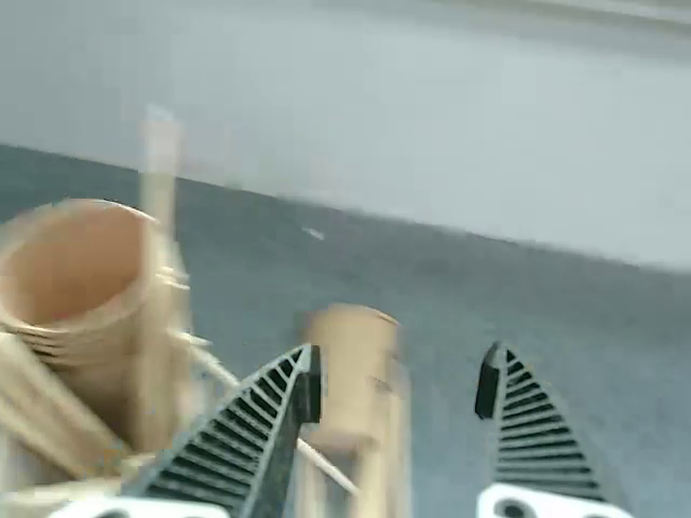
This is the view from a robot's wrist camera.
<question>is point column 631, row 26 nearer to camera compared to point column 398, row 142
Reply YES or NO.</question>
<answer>YES</answer>
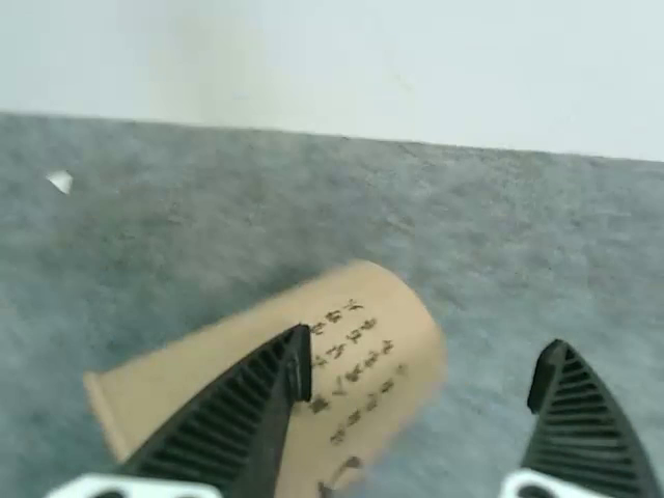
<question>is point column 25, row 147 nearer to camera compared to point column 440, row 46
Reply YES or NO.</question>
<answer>YES</answer>
